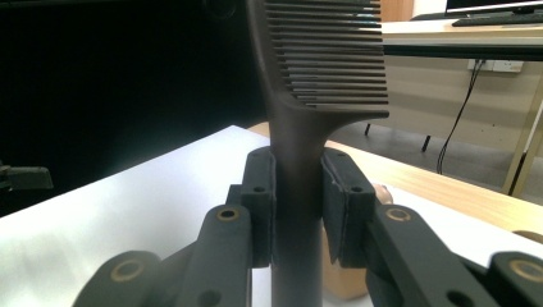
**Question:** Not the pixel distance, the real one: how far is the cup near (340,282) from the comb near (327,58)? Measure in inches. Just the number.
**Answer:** 8.2

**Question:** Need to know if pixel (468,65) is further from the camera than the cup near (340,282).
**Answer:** yes

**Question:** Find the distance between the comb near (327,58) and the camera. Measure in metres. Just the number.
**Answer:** 0.088

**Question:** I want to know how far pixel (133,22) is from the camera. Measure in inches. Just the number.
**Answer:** 45.7

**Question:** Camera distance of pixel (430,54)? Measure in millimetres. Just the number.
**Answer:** 915

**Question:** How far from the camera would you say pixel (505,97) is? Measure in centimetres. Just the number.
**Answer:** 112.6

